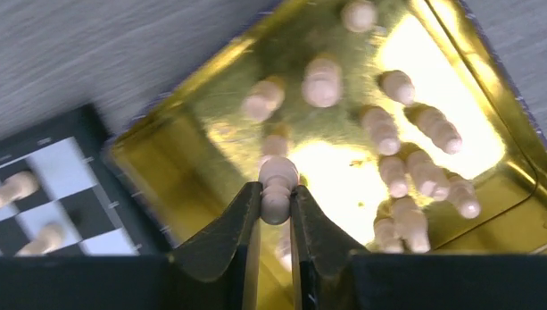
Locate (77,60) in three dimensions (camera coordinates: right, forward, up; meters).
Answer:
(-0.116, 0.229, 0.056)

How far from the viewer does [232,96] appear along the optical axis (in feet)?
0.723

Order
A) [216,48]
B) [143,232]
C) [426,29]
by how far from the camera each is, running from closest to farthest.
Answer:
[426,29] < [216,48] < [143,232]

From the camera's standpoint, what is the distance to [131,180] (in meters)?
0.192

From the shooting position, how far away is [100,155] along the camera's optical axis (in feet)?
0.763

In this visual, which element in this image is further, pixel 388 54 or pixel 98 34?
pixel 98 34

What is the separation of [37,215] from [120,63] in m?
0.115

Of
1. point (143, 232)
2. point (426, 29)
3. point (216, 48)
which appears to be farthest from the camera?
point (143, 232)

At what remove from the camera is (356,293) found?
3.6 centimetres

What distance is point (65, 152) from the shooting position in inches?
9.20

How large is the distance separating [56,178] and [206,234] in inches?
7.43

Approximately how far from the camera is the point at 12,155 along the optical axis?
0.784 ft

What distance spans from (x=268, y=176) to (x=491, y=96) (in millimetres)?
135

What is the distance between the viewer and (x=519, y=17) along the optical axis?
19.0 cm

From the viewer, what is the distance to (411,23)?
195mm

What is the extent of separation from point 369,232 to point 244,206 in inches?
5.78

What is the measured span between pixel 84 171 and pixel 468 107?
0.226 metres

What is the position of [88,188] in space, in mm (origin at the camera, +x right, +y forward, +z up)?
(-114, 240, -20)

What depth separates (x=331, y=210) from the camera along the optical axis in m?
0.237

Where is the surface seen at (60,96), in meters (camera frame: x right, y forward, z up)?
(-0.131, 0.238, 0.036)

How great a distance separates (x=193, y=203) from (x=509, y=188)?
0.185 metres

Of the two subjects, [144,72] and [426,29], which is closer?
[426,29]

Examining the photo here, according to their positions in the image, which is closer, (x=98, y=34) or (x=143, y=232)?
(x=98, y=34)
